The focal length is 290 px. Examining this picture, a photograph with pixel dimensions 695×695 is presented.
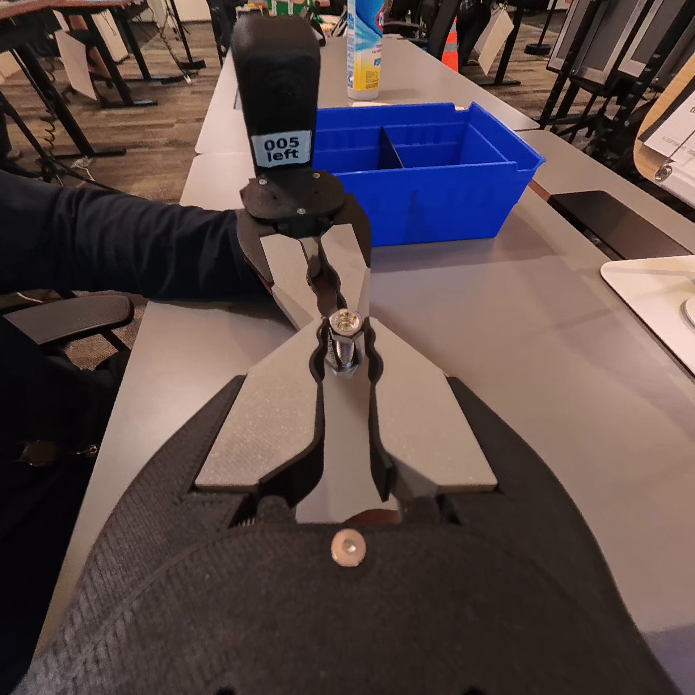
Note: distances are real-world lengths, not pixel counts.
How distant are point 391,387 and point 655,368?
343 mm

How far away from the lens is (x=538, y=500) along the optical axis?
0.200 feet

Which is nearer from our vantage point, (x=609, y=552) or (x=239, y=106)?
(x=609, y=552)

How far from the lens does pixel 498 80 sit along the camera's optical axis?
3.406 metres

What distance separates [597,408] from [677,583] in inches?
4.75

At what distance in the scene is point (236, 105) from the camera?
0.759 m

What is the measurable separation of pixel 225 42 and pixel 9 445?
116.10 inches

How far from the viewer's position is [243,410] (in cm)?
8.2

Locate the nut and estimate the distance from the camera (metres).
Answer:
(345, 324), 0.148 metres

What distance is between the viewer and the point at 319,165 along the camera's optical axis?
47.5cm

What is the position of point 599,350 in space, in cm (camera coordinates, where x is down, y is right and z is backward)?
(0.3, 25.5, -29.5)

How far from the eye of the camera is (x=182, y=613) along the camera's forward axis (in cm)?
4.2

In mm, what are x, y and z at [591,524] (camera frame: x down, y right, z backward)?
(125, 173, -206)

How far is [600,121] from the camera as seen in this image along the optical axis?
228.0 cm

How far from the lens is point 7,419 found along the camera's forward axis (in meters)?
0.268

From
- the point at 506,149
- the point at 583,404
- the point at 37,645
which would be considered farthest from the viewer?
the point at 506,149

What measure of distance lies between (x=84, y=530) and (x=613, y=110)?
4022mm

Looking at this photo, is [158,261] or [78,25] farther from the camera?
[78,25]
